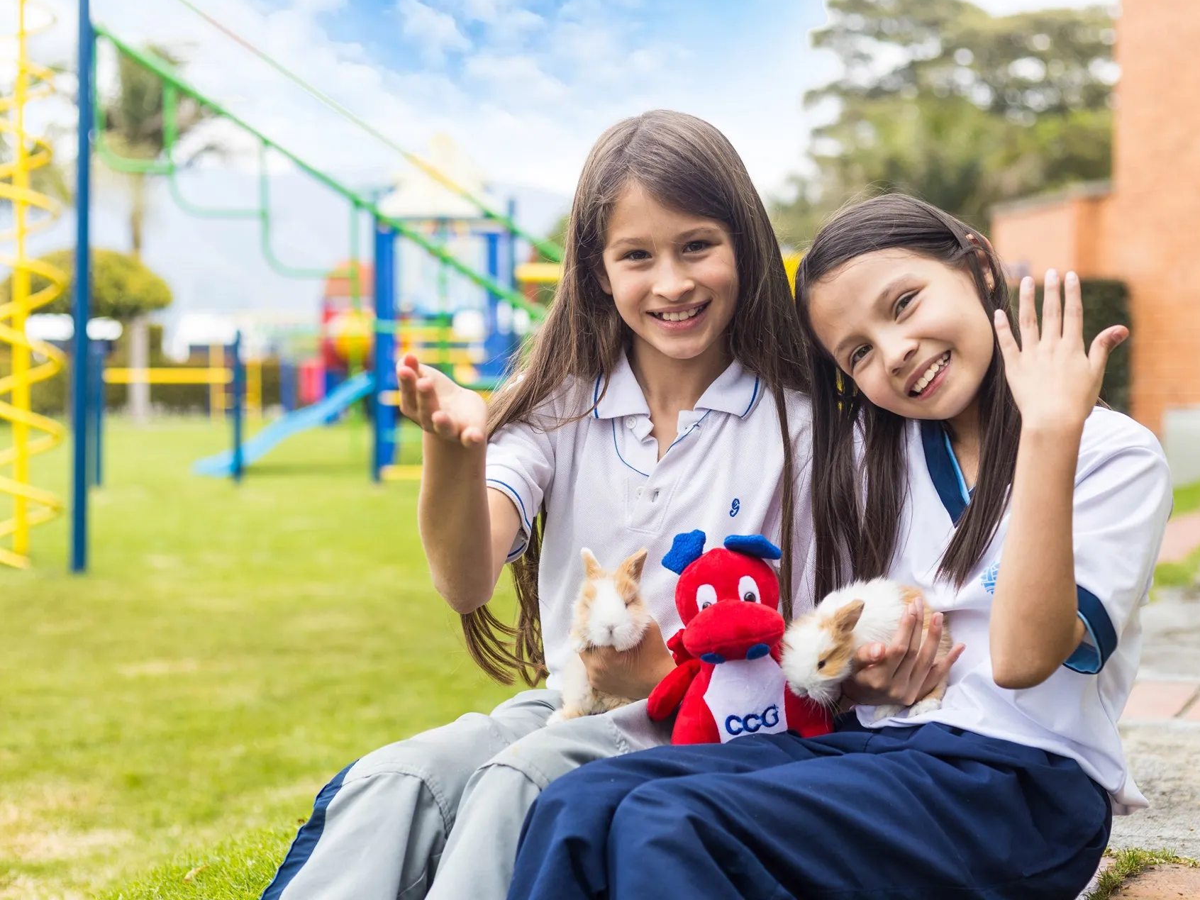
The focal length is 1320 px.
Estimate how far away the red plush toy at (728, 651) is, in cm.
148.7
